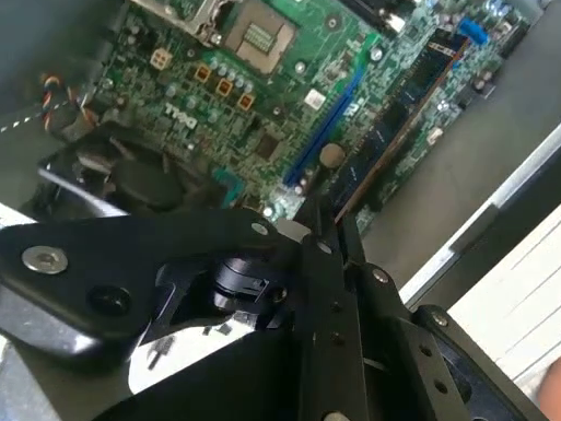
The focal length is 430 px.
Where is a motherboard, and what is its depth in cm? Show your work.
Pixel: (294, 86)
Endpoints: (91, 100), (471, 100)
Apparent size = 471 - 91 = 380 px
True size ≈ 29.3 cm
Distance from the camera = focal length · true size / apparent size = 430 · 29.3 / 380 = 33.2 cm
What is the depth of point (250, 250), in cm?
10.3
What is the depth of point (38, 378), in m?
0.062
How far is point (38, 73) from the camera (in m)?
0.254
